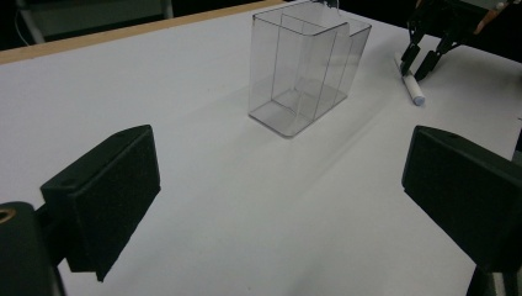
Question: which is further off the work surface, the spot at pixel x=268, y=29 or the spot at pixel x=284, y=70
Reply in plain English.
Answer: The one that's higher is the spot at pixel x=268, y=29.

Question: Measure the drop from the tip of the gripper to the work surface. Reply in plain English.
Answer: The fingertips are 9.8 cm off the work surface.

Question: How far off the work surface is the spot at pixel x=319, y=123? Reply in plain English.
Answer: Measured up from the work surface, the spot at pixel x=319, y=123 is at 0.0 cm.

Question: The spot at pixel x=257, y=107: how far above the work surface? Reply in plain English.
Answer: Relative to the work surface, the height of the spot at pixel x=257, y=107 is 1.8 cm.

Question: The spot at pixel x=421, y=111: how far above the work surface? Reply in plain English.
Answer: The spot at pixel x=421, y=111 is 0.0 cm above the work surface.

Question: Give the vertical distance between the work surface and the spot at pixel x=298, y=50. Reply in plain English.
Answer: Relative to the work surface, the height of the spot at pixel x=298, y=50 is 9.1 cm.

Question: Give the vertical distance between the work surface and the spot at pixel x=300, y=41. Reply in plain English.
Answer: Relative to the work surface, the height of the spot at pixel x=300, y=41 is 9.8 cm.

